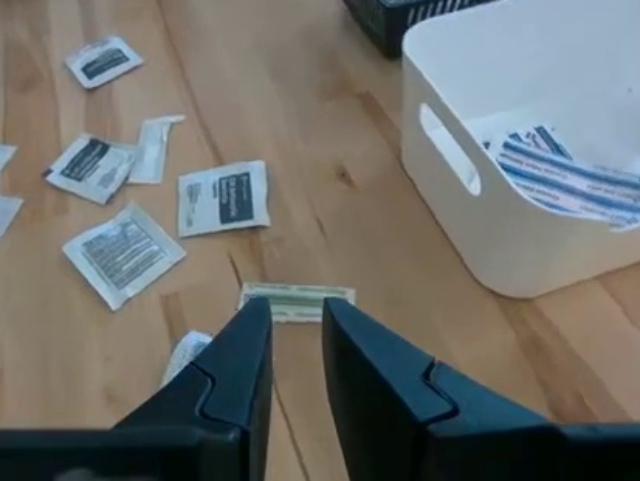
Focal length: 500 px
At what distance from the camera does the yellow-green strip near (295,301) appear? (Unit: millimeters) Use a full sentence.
Measured from the camera, the yellow-green strip near (295,301) is 268 millimeters away.

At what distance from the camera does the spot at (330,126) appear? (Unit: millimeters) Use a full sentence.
Measured from the camera, the spot at (330,126) is 344 millimeters away.

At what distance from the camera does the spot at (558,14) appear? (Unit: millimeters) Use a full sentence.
Measured from the camera, the spot at (558,14) is 298 millimeters away.

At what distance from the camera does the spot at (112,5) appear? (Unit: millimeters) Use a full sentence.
Measured from the camera, the spot at (112,5) is 438 millimeters away.

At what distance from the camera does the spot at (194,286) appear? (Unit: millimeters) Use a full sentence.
Measured from the camera, the spot at (194,286) is 274 millimeters away.

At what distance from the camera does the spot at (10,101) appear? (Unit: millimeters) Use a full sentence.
Measured from the camera, the spot at (10,101) is 365 millimeters away.

